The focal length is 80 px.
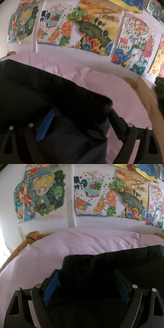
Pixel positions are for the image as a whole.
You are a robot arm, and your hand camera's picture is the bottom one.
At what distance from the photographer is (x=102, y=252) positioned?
30.5 centimetres

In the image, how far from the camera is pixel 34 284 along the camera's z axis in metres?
0.163

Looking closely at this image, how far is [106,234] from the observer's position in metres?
0.391

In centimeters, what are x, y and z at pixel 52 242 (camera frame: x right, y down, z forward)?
(-12.5, -1.5, 31.3)

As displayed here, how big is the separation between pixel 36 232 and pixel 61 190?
348 millimetres

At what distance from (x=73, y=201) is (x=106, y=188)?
0.717 feet

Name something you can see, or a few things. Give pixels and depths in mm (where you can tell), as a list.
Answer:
- pale pink sheet (41, 254): 258 mm
- large black garment (129, 264)

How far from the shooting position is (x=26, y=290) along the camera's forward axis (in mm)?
63

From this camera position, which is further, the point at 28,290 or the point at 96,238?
the point at 96,238

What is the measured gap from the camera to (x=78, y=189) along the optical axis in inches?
14.68

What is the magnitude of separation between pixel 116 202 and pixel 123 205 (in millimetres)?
59

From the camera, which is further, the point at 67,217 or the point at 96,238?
the point at 67,217

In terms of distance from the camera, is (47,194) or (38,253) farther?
(47,194)

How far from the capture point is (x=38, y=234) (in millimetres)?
511

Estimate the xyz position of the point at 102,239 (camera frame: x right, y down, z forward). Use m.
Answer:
(0.091, -0.028, 0.343)

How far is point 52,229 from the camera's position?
0.536 m

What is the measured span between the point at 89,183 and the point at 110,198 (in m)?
0.162

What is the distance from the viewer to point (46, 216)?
479 mm
